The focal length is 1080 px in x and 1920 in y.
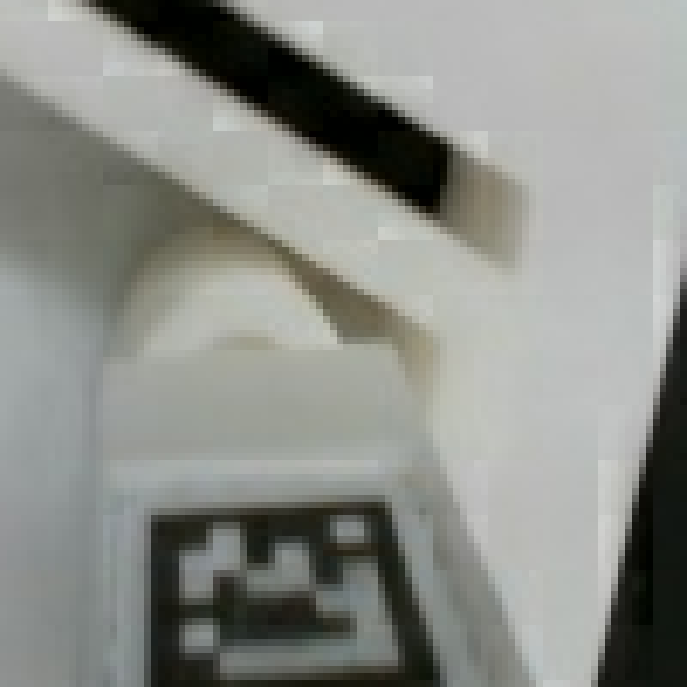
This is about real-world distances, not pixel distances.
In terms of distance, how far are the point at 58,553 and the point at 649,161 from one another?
0.268ft

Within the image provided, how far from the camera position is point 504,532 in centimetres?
13.2

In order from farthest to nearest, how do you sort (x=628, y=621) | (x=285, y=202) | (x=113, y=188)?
(x=628, y=621), (x=113, y=188), (x=285, y=202)

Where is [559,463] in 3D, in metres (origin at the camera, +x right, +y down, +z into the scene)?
(0.026, 0.008, 0.133)

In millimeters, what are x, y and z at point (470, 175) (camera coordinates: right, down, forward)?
(15, -11, 130)

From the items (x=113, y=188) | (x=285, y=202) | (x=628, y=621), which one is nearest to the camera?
(x=285, y=202)

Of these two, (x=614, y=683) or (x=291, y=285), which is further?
(x=614, y=683)

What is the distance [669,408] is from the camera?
0.551ft

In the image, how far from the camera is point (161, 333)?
0.417 feet

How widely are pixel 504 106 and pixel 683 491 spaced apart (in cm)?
6.0

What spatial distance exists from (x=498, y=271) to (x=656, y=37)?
0.078 feet

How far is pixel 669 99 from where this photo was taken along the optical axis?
13.2cm

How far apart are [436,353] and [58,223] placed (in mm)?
52

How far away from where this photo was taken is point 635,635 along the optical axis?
0.171 meters

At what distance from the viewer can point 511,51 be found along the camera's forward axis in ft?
0.416

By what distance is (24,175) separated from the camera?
0.463ft

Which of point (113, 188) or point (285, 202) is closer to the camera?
point (285, 202)

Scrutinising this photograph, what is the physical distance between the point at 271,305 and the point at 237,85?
19mm

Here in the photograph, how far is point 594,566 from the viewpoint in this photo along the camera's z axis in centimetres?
13.5

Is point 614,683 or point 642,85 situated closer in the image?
point 642,85

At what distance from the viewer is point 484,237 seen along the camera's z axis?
0.130 metres

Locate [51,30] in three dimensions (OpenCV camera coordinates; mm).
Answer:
(-32, -19, 115)

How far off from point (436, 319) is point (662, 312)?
27mm
